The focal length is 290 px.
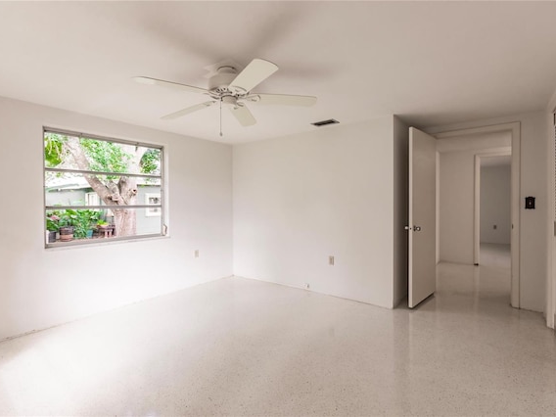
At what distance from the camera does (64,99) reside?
2.76 metres

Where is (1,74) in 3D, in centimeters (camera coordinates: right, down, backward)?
(-205, -99, -224)

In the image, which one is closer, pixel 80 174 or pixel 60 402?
pixel 60 402

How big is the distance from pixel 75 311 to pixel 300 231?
272 cm

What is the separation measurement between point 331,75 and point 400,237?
2151 mm

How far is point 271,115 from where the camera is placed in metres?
3.25

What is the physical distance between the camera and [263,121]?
3.48 meters

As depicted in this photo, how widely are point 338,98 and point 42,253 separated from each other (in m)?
3.21

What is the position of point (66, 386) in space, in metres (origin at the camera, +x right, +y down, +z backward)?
(-1.42, 1.19, -2.00)

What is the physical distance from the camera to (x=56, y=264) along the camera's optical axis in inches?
118

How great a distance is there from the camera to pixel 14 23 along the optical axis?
63.3 inches

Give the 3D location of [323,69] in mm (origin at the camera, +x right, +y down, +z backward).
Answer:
(330, -1005, -2112)

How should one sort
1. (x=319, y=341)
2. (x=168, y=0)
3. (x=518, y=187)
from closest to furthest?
(x=168, y=0)
(x=319, y=341)
(x=518, y=187)

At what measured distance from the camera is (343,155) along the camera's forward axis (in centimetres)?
364

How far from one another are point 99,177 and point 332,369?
322 cm

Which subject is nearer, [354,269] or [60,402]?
[60,402]

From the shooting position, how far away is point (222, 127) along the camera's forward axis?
148 inches

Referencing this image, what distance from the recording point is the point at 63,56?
197cm

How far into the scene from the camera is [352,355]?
2.30 meters

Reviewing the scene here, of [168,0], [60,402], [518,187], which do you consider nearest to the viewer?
[168,0]

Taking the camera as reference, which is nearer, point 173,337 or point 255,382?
point 255,382

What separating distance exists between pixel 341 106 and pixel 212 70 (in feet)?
4.48

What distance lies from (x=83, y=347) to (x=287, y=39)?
2869 mm
